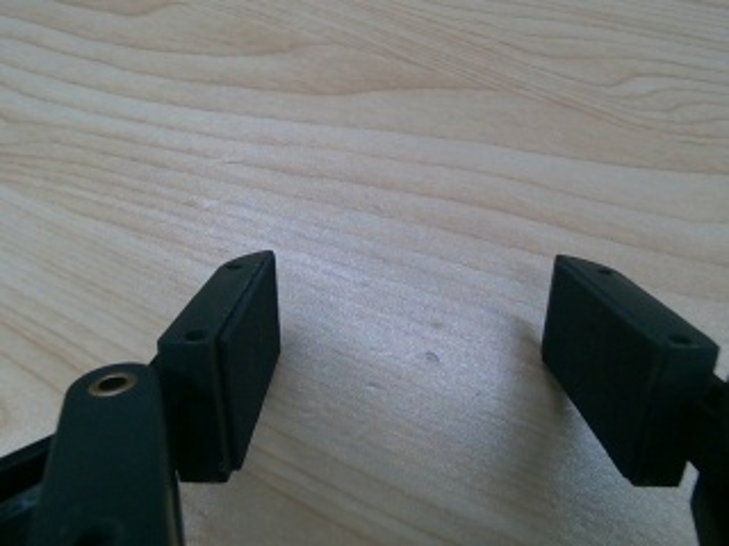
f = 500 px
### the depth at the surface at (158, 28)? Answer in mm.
~161 millimeters

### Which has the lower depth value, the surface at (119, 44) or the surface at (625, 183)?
the surface at (625, 183)

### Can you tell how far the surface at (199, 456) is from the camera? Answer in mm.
~69 millimeters

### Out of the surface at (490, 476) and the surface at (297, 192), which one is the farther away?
the surface at (297, 192)

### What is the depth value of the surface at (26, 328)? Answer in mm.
~110 millimeters

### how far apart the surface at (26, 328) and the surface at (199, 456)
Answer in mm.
~68 millimeters

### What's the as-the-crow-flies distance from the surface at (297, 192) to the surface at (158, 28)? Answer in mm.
~83 millimeters

